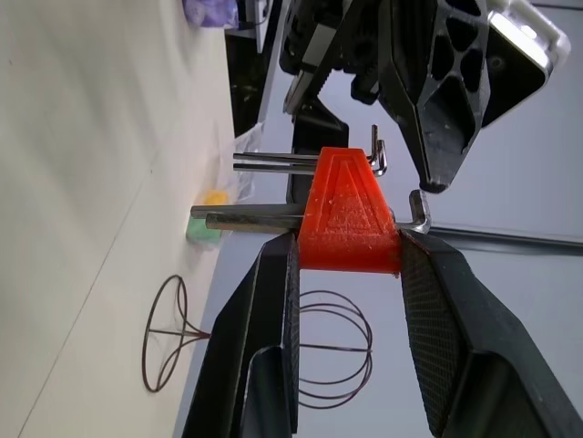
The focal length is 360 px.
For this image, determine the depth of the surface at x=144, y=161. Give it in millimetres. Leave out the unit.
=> 386
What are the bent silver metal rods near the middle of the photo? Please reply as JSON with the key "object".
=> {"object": "hex keys"}
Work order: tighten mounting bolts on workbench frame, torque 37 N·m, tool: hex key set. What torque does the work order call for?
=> 37 N·m
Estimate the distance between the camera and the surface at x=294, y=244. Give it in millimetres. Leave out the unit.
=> 90
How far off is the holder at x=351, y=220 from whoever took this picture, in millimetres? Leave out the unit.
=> 100
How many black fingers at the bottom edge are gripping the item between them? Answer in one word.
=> Two
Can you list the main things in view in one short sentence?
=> There are black gripper fingers, an orange-red holder with metal hex keys, dark looped wire, a clear plastic bag and part of a black robotic device.
